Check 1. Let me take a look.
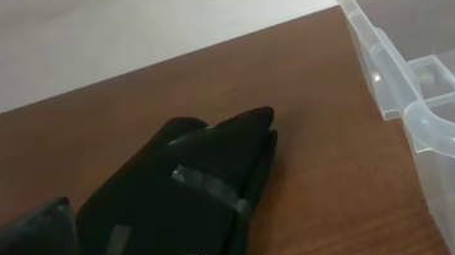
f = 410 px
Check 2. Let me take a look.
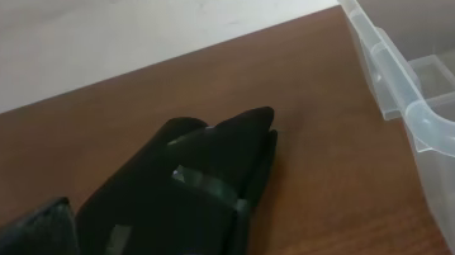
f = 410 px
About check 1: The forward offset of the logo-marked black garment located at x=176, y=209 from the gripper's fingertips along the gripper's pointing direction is 14 cm.
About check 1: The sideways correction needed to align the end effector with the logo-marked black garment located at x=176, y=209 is 7 cm to the left.
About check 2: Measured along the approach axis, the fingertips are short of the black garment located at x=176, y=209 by 14 cm.
